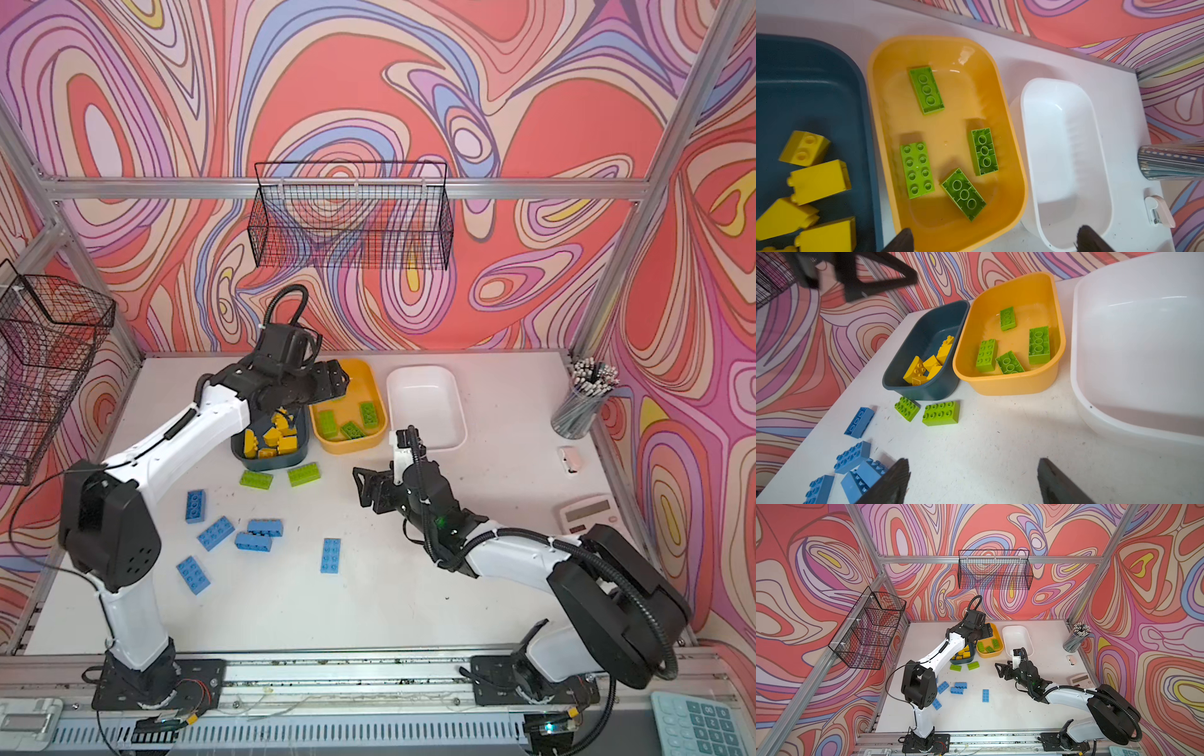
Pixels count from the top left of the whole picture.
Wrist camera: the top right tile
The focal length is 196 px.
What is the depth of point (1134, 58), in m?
0.568
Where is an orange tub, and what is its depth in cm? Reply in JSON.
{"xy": [948, 126], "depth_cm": 29.9}
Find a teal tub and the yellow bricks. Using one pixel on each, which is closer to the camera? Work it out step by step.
Teal tub: pixel (788, 78), depth ≈ 22.3 cm
Yellow bricks: pixel (819, 181), depth ≈ 19.7 cm
Comparison: 19.7 < 22.3
Closer to the camera: yellow bricks
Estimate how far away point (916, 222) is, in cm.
25.0
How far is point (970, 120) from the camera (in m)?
0.317
